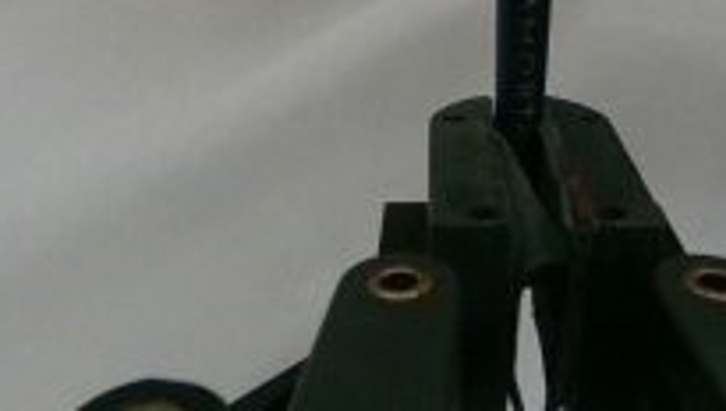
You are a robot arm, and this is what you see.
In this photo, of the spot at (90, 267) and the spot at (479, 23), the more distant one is the spot at (479, 23).
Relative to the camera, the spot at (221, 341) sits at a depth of 14.9 centimetres.
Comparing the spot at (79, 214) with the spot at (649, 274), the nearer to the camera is the spot at (649, 274).
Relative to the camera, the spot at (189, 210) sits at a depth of 17.2 centimetres.
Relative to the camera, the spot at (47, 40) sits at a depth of 21.3 centimetres.
